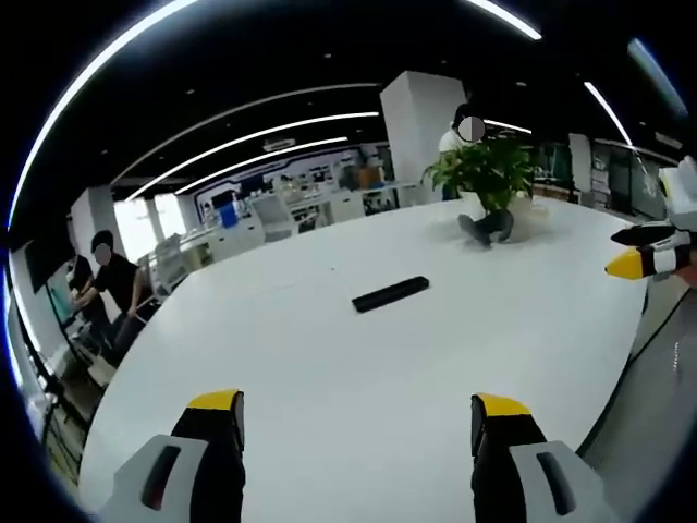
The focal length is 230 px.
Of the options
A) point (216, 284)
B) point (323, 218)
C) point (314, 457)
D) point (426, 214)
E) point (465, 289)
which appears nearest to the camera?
point (314, 457)

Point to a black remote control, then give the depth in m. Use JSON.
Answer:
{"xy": [390, 295], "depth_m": 0.418}

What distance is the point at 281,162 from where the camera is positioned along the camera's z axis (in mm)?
4735

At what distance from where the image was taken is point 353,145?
492.8 cm

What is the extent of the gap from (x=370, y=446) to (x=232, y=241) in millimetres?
2594

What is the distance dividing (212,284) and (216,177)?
5350 mm

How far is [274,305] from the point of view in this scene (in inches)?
18.98

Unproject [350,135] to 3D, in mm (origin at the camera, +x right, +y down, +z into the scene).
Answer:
(-237, -3445, 4805)

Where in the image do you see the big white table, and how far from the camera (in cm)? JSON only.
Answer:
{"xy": [327, 371], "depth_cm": 29.0}

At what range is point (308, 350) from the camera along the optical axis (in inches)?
13.20

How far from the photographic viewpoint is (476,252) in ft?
1.728

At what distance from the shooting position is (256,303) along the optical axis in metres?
0.510

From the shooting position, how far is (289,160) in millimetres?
4752

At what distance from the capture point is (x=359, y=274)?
1.778ft

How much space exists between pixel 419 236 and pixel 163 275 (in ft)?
7.965

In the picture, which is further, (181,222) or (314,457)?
(181,222)

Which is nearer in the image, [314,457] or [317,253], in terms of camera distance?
[314,457]

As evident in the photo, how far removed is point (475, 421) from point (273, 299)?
0.499m

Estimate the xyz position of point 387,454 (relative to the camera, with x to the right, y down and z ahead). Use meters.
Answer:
(0.026, 0.168, 0.171)
